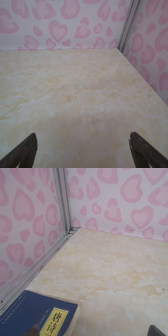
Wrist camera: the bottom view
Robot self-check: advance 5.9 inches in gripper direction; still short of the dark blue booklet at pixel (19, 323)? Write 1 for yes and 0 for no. 0
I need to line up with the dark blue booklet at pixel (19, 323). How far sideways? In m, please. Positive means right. -0.118
